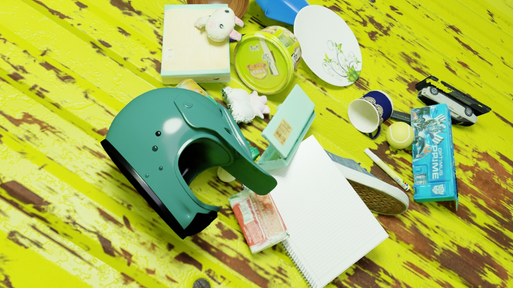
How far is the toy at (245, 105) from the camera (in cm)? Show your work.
Endpoints: (223, 97), (266, 97)
True span ≈ 9.5 cm
Span in pixels = 266 − 223 = 43 px
Focal length ≈ 420 px
Depth = focal length × true span / span in pixels = 420 × 9.5 / 43 = 92.8 cm
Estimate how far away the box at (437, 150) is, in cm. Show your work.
Endpoints: (431, 105), (435, 201)
True span ≈ 23.4 cm
Span in pixels = √((435 − 431)² + (201 − 105)²) = 96 px
Depth = focal length × true span / span in pixels = 420 × 23.4 / 96 = 102.4 cm
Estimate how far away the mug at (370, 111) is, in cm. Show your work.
Endpoints: (383, 91), (358, 130)
True span ≈ 11.3 cm
Span in pixels = √((383 − 358)² + (130 − 91)²) = 46 px
Depth = focal length × true span / span in pixels = 420 × 11.3 / 46 = 103.2 cm
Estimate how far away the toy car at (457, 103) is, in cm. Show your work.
Endpoints: (416, 83), (477, 120)
True span ≈ 19.1 cm
Span in pixels = √((477 − 416)² + (120 − 83)²) = 71 px
Depth = focal length × true span / span in pixels = 420 × 19.1 / 71 = 113.0 cm
